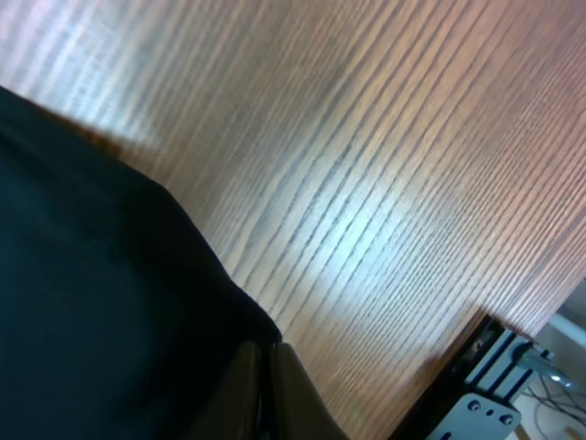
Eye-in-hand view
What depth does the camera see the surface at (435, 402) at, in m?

The surface at (435, 402) sits about 0.321 m away.

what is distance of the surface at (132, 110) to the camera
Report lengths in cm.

That's 19.8 cm.

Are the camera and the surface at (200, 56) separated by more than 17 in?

No.

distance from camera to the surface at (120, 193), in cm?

Looks like 20.3 cm.

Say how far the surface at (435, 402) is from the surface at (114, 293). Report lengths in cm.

25.9 cm or so.

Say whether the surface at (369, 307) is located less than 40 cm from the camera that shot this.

Yes.

